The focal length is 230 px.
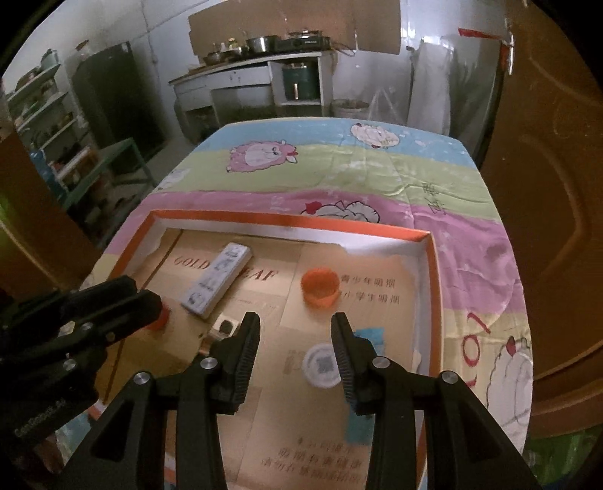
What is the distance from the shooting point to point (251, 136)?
400 mm

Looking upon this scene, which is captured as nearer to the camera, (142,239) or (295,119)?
(142,239)

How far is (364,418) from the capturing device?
0.12 meters

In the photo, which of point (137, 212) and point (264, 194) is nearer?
point (264, 194)

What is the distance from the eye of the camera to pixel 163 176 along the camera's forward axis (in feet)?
5.54

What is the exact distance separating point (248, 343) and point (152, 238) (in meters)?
0.22

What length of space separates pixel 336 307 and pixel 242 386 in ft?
0.35

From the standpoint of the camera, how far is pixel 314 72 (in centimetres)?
115.3

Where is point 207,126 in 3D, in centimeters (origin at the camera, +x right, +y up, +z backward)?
(-76.2, 112.3, -164.8)

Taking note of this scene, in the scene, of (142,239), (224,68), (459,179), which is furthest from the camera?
(224,68)

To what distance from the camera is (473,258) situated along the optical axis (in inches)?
7.42

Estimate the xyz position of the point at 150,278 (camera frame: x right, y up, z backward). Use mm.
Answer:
(-154, -22, -209)

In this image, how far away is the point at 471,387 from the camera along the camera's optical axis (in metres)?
0.12

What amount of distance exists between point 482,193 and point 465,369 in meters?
0.25

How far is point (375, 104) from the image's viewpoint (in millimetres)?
912

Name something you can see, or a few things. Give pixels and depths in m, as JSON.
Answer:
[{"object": "orange cup", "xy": [319, 286], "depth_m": 0.177}, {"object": "dark disc", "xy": [226, 325], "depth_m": 0.154}, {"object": "white round disc", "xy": [319, 363], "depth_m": 0.137}, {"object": "shallow orange-rimmed box", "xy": [433, 264], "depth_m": 0.156}, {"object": "long white packet", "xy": [218, 279], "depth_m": 0.186}]

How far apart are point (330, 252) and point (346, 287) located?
0.04 meters

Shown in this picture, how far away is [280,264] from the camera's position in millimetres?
204
